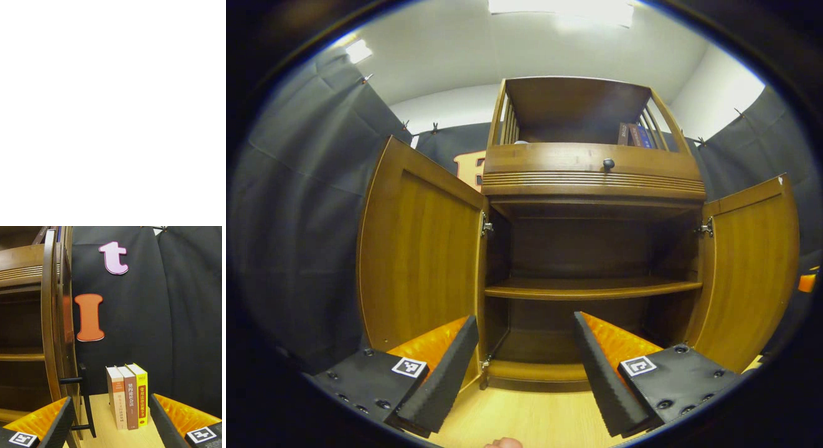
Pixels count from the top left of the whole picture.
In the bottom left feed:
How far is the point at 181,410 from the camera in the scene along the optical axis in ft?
0.362

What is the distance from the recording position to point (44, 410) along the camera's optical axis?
0.384ft

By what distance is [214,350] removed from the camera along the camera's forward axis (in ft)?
2.573

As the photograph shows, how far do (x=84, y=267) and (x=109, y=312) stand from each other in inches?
15.22

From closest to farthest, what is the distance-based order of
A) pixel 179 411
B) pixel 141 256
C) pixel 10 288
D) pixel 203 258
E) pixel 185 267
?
1. pixel 179 411
2. pixel 10 288
3. pixel 203 258
4. pixel 185 267
5. pixel 141 256

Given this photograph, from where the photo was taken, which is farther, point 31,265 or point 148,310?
point 148,310

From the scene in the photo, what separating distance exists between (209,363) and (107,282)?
34.22 inches

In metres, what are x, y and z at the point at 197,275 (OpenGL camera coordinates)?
(0.543, 0.416, -0.841)

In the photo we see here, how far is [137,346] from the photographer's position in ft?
3.525

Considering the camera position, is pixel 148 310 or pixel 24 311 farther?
pixel 148 310

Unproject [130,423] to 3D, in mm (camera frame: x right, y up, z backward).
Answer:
(77, -399, -576)

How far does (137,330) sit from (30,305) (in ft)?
2.254

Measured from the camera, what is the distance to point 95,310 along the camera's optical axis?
1.018 metres

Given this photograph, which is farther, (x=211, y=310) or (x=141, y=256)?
(x=141, y=256)

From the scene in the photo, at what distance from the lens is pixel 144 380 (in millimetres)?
551

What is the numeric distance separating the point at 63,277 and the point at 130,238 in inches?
37.55

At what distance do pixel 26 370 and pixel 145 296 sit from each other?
93.2 cm

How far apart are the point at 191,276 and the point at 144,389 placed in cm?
83.1

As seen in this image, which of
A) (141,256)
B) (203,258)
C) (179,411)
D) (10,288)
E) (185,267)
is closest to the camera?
(179,411)

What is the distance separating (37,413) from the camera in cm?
10.9

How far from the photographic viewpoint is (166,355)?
109.6cm

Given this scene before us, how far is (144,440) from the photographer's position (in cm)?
49.1

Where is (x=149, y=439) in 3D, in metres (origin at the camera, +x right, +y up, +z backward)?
(0.143, -0.445, -0.489)
